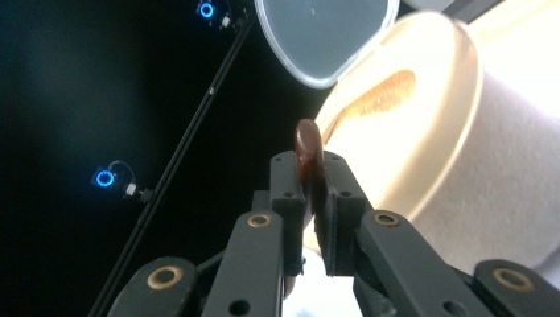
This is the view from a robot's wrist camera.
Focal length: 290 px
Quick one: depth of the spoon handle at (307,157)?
91 mm.

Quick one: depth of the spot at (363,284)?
73 mm.

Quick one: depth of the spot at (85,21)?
1151 mm.

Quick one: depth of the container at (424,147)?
145 mm.

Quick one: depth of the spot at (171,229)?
1146 mm.

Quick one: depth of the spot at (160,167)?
1176 mm.

